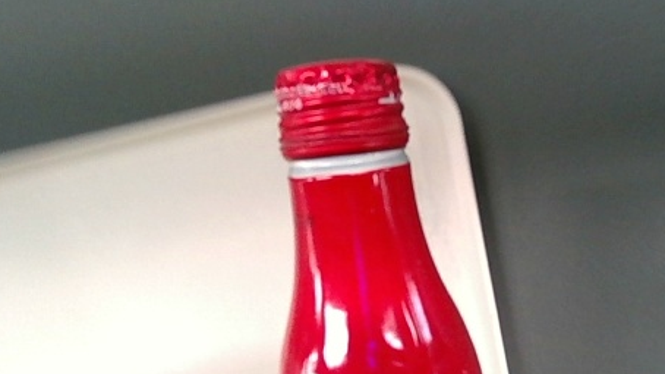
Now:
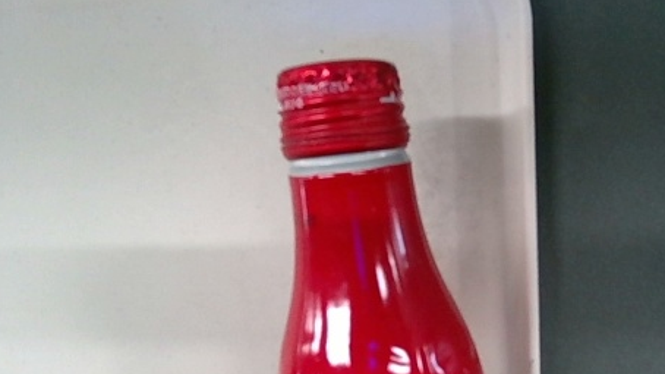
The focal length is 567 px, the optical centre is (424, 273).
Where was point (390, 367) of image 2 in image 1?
moved
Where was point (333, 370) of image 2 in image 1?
moved
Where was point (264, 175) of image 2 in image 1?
hidden
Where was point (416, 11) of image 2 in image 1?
hidden
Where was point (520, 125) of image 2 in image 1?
[461, 179]
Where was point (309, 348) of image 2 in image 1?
moved
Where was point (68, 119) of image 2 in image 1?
[177, 214]
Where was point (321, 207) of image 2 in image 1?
moved
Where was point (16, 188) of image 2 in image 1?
[146, 263]
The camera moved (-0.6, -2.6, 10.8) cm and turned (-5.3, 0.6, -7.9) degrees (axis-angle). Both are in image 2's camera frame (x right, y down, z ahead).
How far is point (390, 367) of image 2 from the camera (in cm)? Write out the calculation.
Same point in image 1: it moved, so can't triangulate
Depth ≈ 11.7 cm
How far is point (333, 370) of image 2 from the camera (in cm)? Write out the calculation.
Same point in image 1: it moved, so can't triangulate
Depth ≈ 11.9 cm
